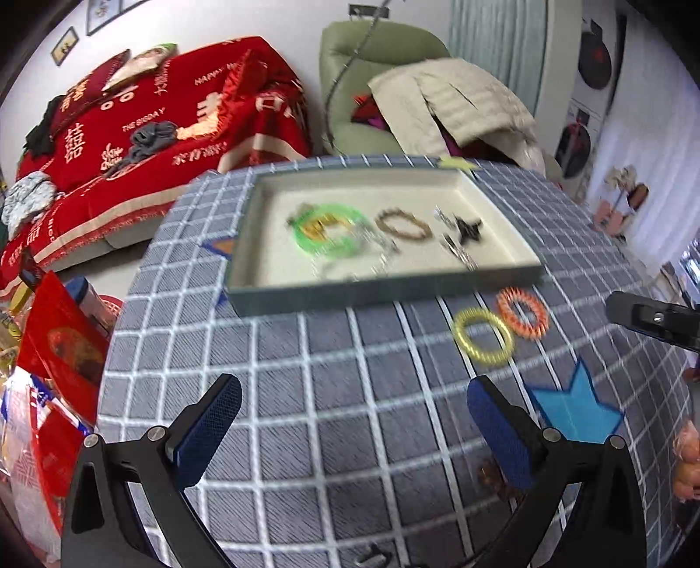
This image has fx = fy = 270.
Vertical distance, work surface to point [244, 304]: 1.8 cm
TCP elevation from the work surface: 5.3 cm
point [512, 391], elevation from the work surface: 0.0 cm
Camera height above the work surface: 17.6 cm
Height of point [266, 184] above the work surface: 1.8 cm
